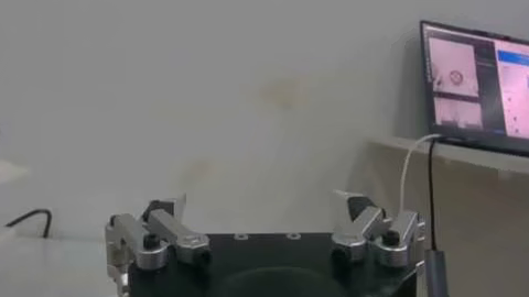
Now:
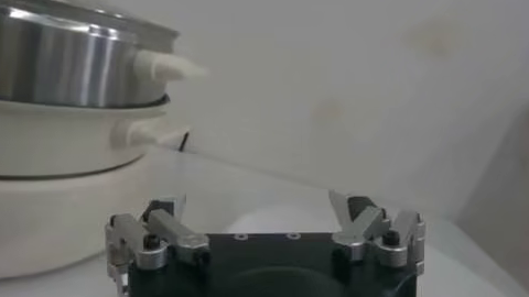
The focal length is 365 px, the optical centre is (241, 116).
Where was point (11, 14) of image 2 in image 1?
out of view
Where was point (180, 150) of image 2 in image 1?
[44, 236]
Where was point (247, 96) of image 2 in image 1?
[111, 169]
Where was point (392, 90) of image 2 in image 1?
[250, 145]
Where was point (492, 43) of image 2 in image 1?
[325, 95]
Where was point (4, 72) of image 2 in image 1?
out of view
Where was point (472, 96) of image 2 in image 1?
[317, 141]
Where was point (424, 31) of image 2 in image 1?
[269, 90]
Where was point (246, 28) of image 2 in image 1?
[102, 102]
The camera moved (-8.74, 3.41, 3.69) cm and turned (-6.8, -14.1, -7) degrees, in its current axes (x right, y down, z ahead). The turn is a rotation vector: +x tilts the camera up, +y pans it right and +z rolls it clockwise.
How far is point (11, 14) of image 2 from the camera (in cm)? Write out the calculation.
In image 1: out of view, so can't triangulate
Depth ≈ 23.0 cm
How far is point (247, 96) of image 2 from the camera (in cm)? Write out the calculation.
In image 1: (111, 169)
Lens distortion: small
Corrected for the turn = (111, 169) rotated by (6.8, 14.1, 7) degrees = (204, 114)
Disparity in x = 204 - 247 = -43 px
Pixels from centre = 204 - 241 = -37 px
Depth = (focal length × move right - pixels from centre × move ahead) / disparity = (365 × (-8.74) - (-37) × 3.69) / (-43) = (-3190.1 - (-136.53)) / (-43) = -3053.57 / (-43) = 71.0 cm
